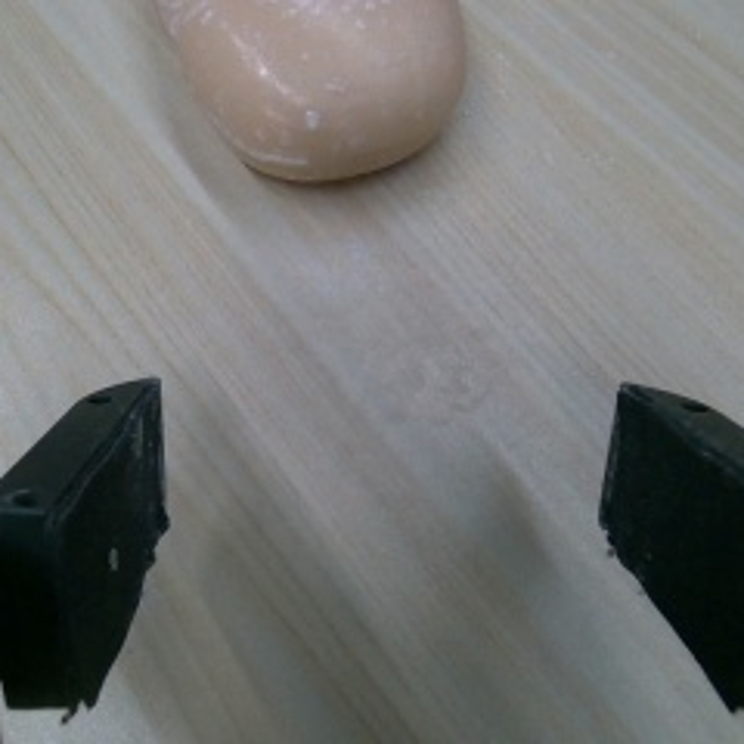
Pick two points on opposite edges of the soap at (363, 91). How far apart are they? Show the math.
Physical size: about 5.1 cm
Endpoints: (196, 91), (460, 91)
Size in the image = 460 - 196 = 264 px
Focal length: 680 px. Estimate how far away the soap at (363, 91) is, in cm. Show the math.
Depth = focal length * physical size / size in the image = 680 * 5.1 / 264 = 13.1 cm
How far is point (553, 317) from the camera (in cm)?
13.5
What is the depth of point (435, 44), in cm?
12.7
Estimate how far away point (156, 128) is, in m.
0.143
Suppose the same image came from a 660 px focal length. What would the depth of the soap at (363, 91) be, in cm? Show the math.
Depth = focal length * physical size / size in the image = 660 * 5.1 / 264 = 12.7 cm
